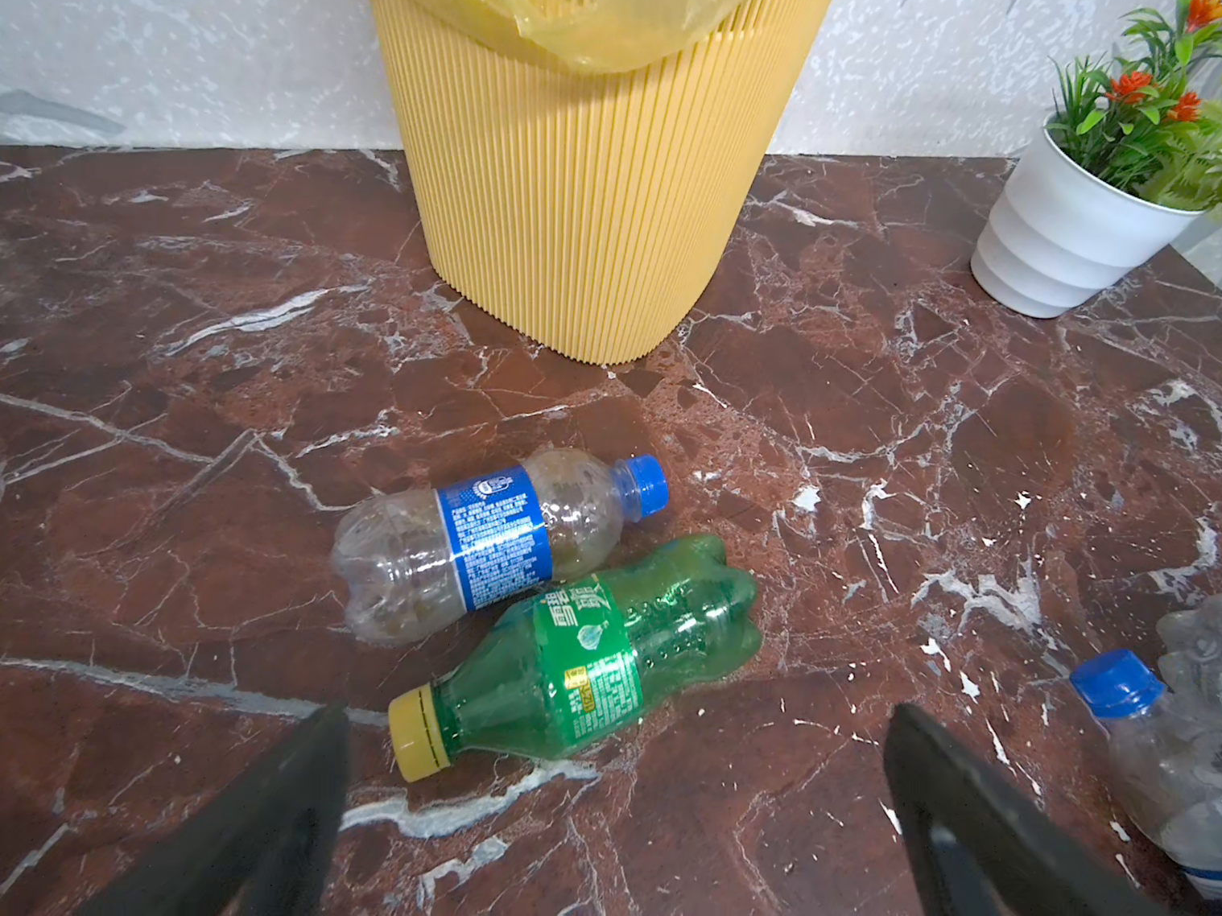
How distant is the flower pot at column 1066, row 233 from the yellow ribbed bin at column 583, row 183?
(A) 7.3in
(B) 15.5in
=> B
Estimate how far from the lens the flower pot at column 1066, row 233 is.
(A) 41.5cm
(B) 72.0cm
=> A
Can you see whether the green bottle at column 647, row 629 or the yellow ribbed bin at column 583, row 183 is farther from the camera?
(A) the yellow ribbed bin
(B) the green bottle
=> A
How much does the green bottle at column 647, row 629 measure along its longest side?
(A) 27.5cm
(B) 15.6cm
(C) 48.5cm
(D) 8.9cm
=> B
